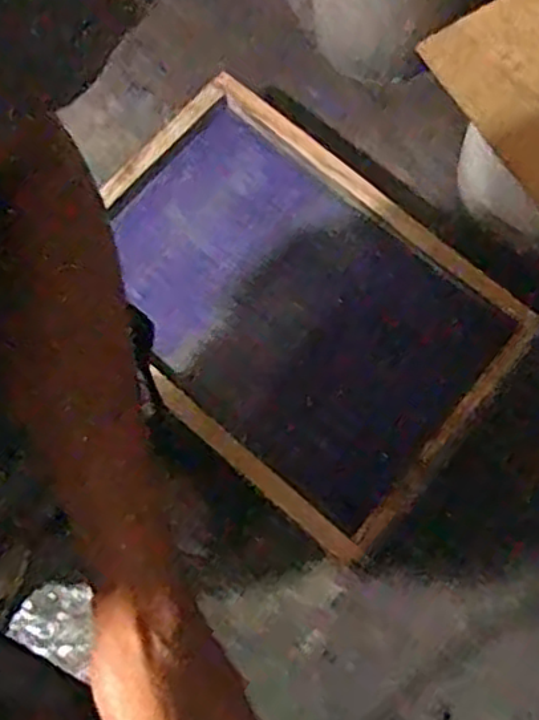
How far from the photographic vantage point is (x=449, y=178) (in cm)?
132.5

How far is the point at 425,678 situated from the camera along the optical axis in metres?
1.282

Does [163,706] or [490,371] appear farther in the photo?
[490,371]

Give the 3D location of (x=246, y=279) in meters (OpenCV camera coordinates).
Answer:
(-0.035, -0.131, 1.294)

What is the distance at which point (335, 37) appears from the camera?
1.341 metres

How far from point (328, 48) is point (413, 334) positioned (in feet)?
1.771

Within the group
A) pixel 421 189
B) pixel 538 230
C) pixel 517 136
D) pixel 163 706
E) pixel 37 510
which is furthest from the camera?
pixel 421 189

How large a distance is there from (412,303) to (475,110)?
1.083 feet

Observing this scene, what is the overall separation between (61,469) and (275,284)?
2.932 feet

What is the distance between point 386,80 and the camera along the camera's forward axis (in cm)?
135.8

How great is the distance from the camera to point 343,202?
1.267 metres

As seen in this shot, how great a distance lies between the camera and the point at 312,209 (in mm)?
1282

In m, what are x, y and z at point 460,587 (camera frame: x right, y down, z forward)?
(0.299, 0.349, 1.290)

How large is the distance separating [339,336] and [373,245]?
0.511 ft

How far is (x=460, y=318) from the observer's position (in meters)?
1.244

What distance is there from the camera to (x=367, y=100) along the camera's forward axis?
54.55 inches

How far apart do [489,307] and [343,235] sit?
25.7 centimetres

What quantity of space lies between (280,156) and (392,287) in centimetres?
27.6

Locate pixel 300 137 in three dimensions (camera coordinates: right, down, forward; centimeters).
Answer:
(5.0, -35.6, 127.1)

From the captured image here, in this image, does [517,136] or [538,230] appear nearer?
[517,136]

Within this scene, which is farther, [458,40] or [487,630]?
[487,630]

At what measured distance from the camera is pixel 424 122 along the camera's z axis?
1350mm

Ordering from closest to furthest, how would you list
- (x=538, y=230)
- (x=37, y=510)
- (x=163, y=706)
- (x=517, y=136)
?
1. (x=163, y=706)
2. (x=37, y=510)
3. (x=517, y=136)
4. (x=538, y=230)
